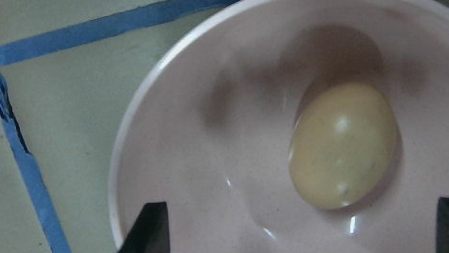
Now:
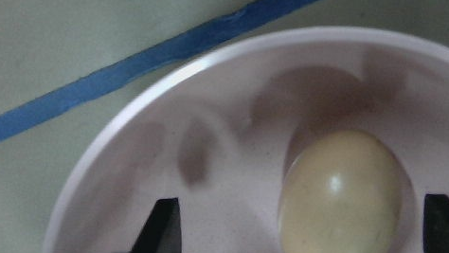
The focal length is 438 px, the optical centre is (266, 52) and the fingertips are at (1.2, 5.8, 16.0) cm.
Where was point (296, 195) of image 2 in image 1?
[309, 127]
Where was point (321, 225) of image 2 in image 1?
[328, 152]
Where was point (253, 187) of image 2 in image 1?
[270, 122]
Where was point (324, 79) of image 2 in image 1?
[343, 37]
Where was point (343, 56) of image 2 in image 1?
[365, 15]
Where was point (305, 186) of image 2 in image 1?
[319, 119]
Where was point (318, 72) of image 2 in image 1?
[340, 30]
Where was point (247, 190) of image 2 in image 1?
[264, 124]
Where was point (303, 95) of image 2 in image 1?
[324, 51]
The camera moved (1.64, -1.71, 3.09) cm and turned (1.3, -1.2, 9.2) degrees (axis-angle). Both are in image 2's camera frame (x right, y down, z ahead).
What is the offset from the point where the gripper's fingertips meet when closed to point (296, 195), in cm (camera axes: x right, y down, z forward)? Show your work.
In image 1: (309, 127)
Lens distortion: small
With the camera's turn undone = (309, 127) rotated by (-1.3, 1.2, -9.2) degrees = (331, 129)
Shift in y = 129 - 195 = -66 px
Pixels from centre = 129 - 52 = 77 px
Depth = (focal length * move down - pixels from centre * move ahead) / shift = (438 * (-1.71) - 77 * 3.09) / (-66) = (-748.98 - 237.93) / (-66) = -986.91 / (-66) = 15.0 cm
Right of the camera = (x - centre x) * depth / focal length = (296 - 266) * 15.0 / 438 = 1.0 cm
Down from the camera = (y - centre y) * depth / focal length = (195 - 52) * 15.0 / 438 = 4.9 cm
Offset = (right, down, depth) - fingertips = (1.0, 4.9, 15.0) - (1.2, 5.8, 16.0) = (-0.2, -0.9, -1.0) cm
Between the fingers? maybe
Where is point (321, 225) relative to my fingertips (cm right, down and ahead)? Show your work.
In image 1: (328, 152)
Lens distortion: small
With the camera's turn undone = (328, 152) rotated by (-1.3, 1.2, -9.2) degrees = (354, 151)
Shift in y = 151 - 225 = -74 px
Pixels from centre = 151 - 52 = 99 px
Depth = (focal length * move down - pixels from centre * move ahead) / shift = (438 * (-1.71) - 99 * 3.09) / (-74) = (-748.98 - 305.91) / (-74) = -1054.89 / (-74) = 14.3 cm
Right of the camera = (x - centre x) * depth / focal length = (321 - 266) * 14.3 / 438 = 1.8 cm
Down from the camera = (y - centre y) * depth / focal length = (225 - 52) * 14.3 / 438 = 5.6 cm
Offset = (right, down, depth) - fingertips = (1.8, 5.6, 14.3) - (1.2, 5.8, 16.0) = (0.6, -0.2, -1.7) cm
Between the fingers? yes
